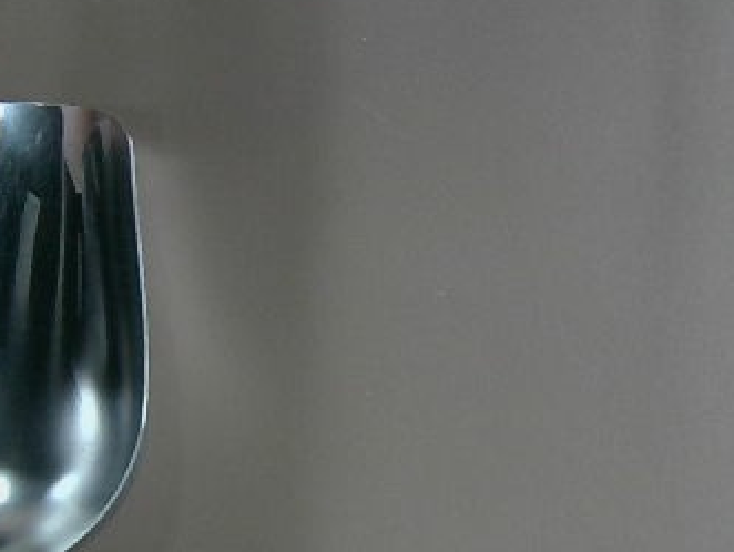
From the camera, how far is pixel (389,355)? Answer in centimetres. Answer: It's roughly 33.3 centimetres from the lens.
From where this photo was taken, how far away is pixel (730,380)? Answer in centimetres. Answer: It's 32.2 centimetres away.
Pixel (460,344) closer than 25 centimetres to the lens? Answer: No
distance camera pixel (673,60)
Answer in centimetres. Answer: Somewhere near 32.8 centimetres.
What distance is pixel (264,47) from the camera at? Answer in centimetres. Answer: It's 34.1 centimetres away.
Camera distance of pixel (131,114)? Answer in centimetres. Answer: Roughly 34.4 centimetres from the viewpoint.
